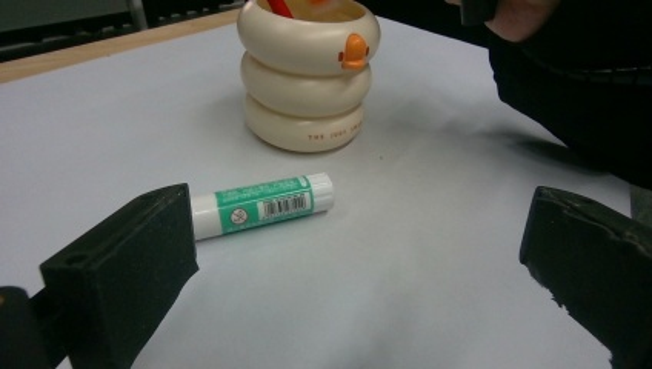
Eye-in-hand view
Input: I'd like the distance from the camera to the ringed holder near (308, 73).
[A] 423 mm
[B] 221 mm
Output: B
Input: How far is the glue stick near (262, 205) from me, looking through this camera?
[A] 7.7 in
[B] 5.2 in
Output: A
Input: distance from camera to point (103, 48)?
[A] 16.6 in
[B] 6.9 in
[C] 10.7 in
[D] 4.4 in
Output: A
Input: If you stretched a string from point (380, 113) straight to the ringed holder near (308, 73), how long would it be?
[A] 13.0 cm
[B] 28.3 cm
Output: A
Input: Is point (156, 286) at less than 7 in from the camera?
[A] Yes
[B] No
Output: A
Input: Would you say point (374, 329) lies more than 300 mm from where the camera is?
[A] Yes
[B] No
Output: B
